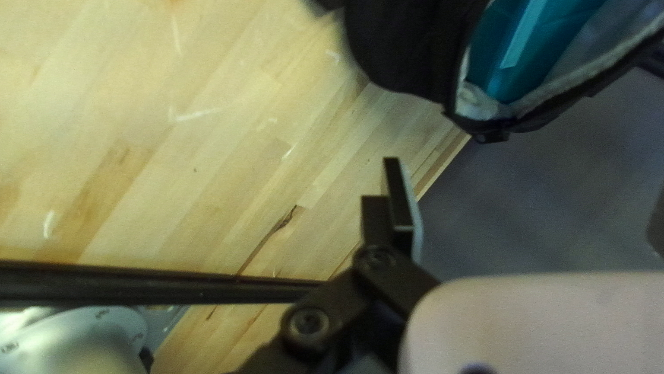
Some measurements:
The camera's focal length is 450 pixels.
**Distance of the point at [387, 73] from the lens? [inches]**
14.0 in.

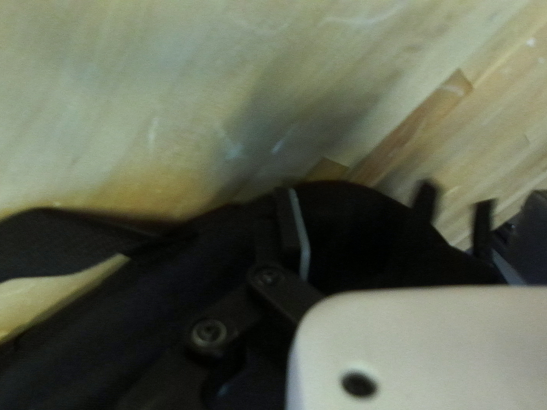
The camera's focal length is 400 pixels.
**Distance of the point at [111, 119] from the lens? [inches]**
4.1 in.

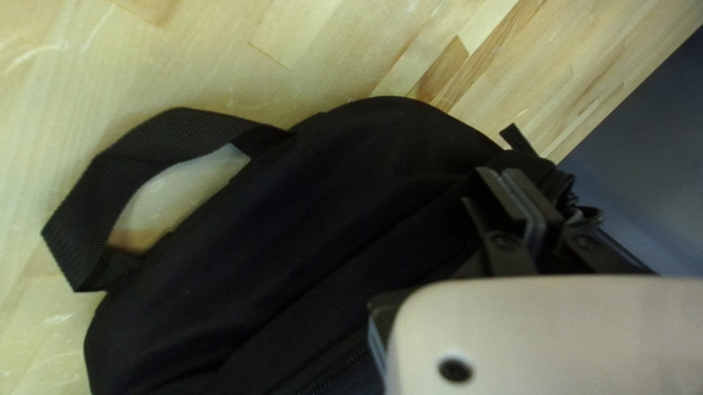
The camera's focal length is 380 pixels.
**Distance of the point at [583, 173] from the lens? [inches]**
26.7 in.

